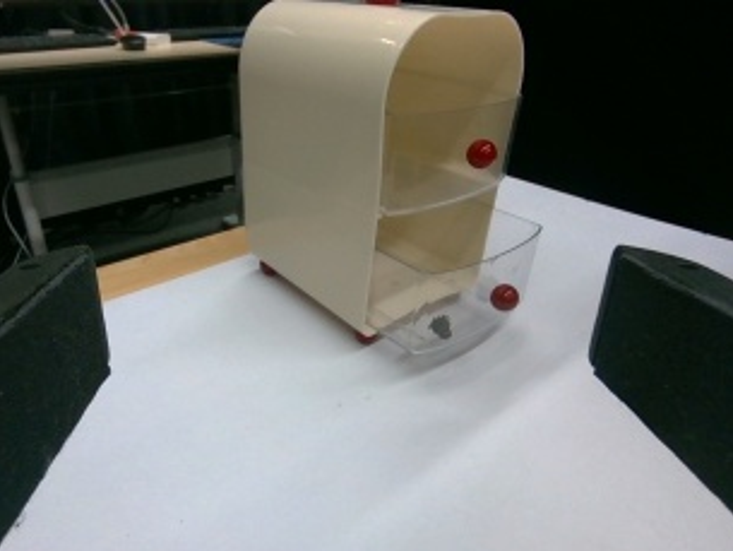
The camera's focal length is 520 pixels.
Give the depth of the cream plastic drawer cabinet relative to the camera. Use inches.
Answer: 11.5 inches.
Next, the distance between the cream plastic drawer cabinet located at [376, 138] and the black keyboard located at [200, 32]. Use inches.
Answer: 63.0 inches.
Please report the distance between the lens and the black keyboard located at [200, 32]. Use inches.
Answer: 65.3 inches.
